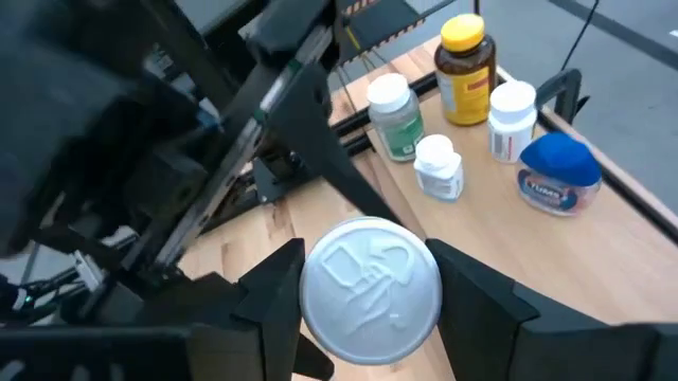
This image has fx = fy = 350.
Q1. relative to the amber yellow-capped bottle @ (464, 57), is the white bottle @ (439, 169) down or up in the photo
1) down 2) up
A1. 1

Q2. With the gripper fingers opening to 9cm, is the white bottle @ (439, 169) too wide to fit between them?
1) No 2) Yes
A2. 1

